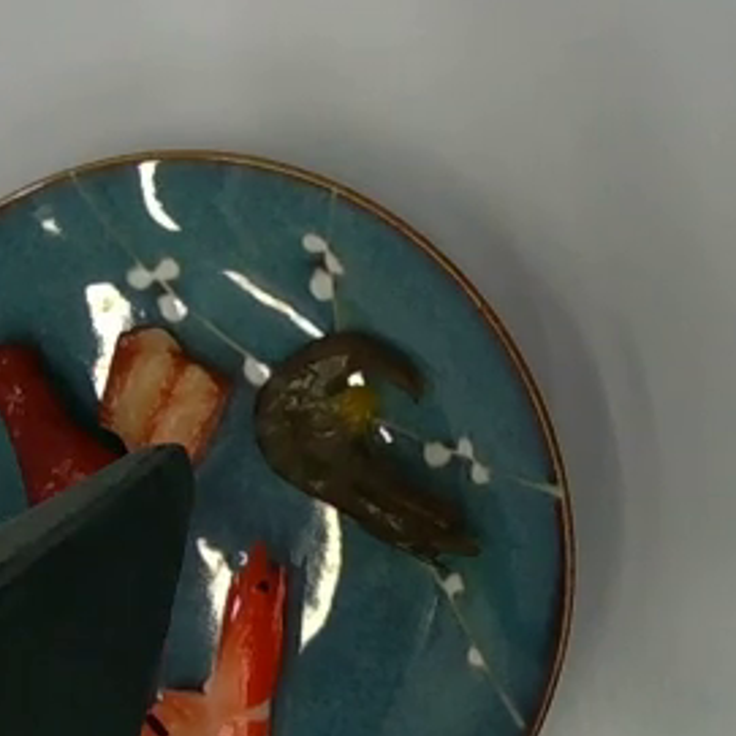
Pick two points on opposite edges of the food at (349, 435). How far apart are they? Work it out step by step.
True size ≈ 5.7 cm
Opposite edges: (318, 342), (384, 540)
Size in pixels = sqrt((384 - 318)^2 + (540 - 342)^2) = 209 px
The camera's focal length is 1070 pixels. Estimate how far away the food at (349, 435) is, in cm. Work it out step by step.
Depth = focal length * true size / size in pixels = 1070 * 5.7 / 209 = 29.2 cm
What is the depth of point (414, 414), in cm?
28.9
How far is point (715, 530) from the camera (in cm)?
29.2
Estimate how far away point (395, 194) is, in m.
0.309
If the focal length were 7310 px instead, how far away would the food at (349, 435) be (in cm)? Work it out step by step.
Depth = focal length * true size / size in pixels = 7310 * 5.7 / 209 = 199.4 cm
